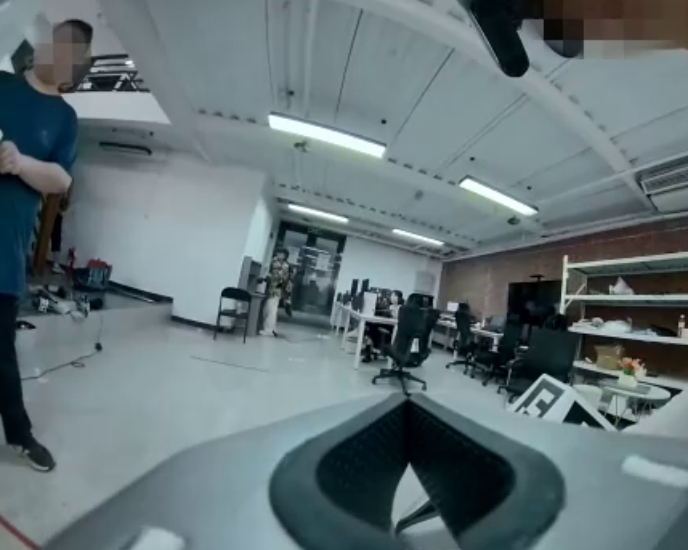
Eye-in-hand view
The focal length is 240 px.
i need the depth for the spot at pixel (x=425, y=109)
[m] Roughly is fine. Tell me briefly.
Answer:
2.1 m, roughly.
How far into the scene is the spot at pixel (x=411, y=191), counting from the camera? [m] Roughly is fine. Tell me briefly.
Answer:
Roughly 3.9 m from the viewpoint.
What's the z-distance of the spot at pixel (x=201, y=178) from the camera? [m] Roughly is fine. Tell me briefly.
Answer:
Roughly 4.0 m.
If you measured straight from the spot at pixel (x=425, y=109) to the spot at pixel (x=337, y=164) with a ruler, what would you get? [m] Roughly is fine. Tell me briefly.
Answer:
Straight line: 1.8 m.
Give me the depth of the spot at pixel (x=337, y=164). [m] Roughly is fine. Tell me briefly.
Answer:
Looks like 3.6 m.
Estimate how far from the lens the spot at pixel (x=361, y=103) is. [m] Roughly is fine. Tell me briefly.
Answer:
Maybe 2.2 m.
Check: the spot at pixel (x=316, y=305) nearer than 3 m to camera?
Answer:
No
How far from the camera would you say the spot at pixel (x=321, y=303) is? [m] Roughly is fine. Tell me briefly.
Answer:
Depth: 5.8 m.
